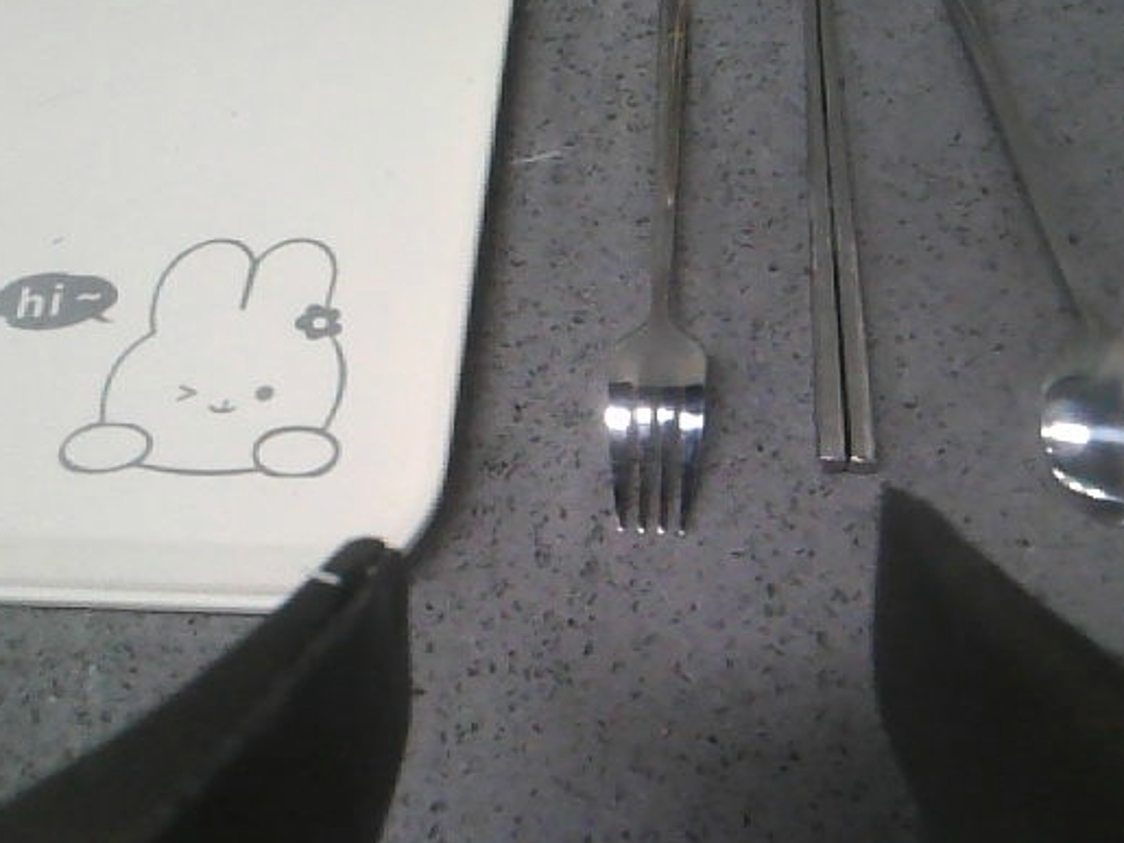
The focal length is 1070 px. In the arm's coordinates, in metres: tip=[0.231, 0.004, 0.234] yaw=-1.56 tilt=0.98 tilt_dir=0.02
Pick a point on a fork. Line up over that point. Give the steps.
Fork: at (660, 309)
Where the gripper would land: (666, 831)
Error right in the picture: about 0.002 m
Error up in the picture: about 0.122 m
Picture right, in the arm's axes = (cos(yaw), sin(yaw)) = (cos(-1.56), sin(-1.56)) = (0.011, -1.000)
Picture up, in the arm's axes = (-sin(yaw), cos(yaw)) = (1.000, 0.011)
Move = error right * picture right + error up * picture up = 0.002 * (0.011, -1.000) + 0.122 * (1.000, 0.011) = (0.122, -0.001) m
Goal = tip + move = (0.231, 0.004) + (0.122, -0.001) = (0.353, 0.003) m
Distance to move = sqrt(0.122^2 + (-0.001)^2) = 0.122 m
Lined up before moving (within 0.02 m)? 0.122 >= 0.02, so no
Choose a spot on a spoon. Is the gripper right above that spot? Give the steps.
Spoon: at (1083, 309)
Where the gripper would land: (666, 831)
Error right in the picture: about 0.112 m
Error up in the picture: about 0.122 m
Picture right, in the arm's axes = (cos(yaw), sin(yaw)) = (cos(-1.56), sin(-1.56)) = (0.011, -1.000)
Picture up, in the arm's axes = (-sin(yaw), cos(yaw)) = (1.000, 0.011)
Move = error right * picture right + error up * picture up = 0.112 * (0.011, -1.000) + 0.122 * (1.000, 0.011) = (0.123, -0.111) m
Goal = tip + move = (0.231, 0.004) + (0.123, -0.111) = (0.354, -0.107) m
Distance to move = sqrt(0.123^2 + (-0.111)^2) = 0.166 m
Lined up (within 0.02 m)? 0.166 >= 0.02, so no
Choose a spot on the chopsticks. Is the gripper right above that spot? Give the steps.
Chopsticks: at (836, 230)
Where the gripper would land: (666, 831)
Error right in the picture: about 0.052 m
Error up in the picture: about 0.148 m
Picture right, in the arm's axes = (cos(yaw), sin(yaw)) = (cos(-1.56), sin(-1.56)) = (0.011, -1.000)
Picture up, in the arm's axes = (-sin(yaw), cos(yaw)) = (1.000, 0.011)
Move = error right * picture right + error up * picture up = 0.052 * (0.011, -1.000) + 0.148 * (1.000, 0.011) = (0.149, -0.050) m
Goal = tip + move = (0.231, 0.004) + (0.149, -0.050) = (0.380, -0.046) m
Distance to move = sqrt(0.149^2 + (-0.050)^2) = 0.157 m
Lined up (within 0.02 m)? 0.157 >= 0.02, so no
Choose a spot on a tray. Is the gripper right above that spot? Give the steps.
Tray: at (197, 77)
Where the gripper would land: (666, 831)
Error right in the picture: about -0.137 m
Error up in the picture: about 0.211 m
Picture right, in the arm's axes = (cos(yaw), sin(yaw)) = (cos(-1.56), sin(-1.56)) = (0.011, -1.000)
Picture up, in the arm's axes = (-sin(yaw), cos(yaw)) = (1.000, 0.011)
Move = error right * picture right + error up * picture up = -0.137 * (0.011, -1.000) + 0.211 * (1.000, 0.011) = (0.209, 0.139) m
Goal = tip + move = (0.231, 0.004) + (0.209, 0.139) = (0.440, 0.143) m
Distance to move = sqrt(0.209^2 + 0.139^2) = 0.251 m
Lined up (within 0.02 m)? 0.251 >= 0.02, so no
